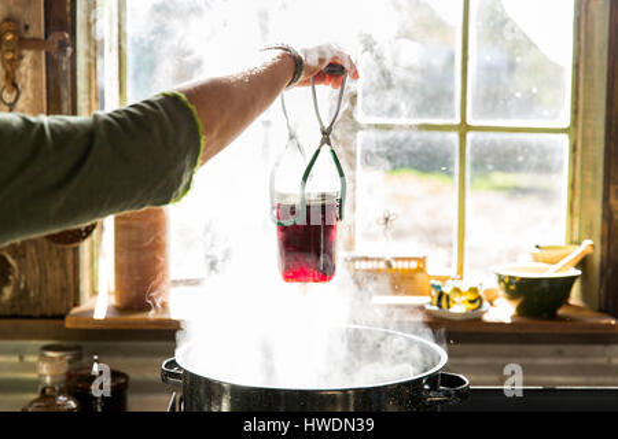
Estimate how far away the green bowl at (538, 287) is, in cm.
183.1
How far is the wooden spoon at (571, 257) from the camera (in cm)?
188.1
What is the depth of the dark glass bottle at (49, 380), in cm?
170.3
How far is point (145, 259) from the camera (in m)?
1.855
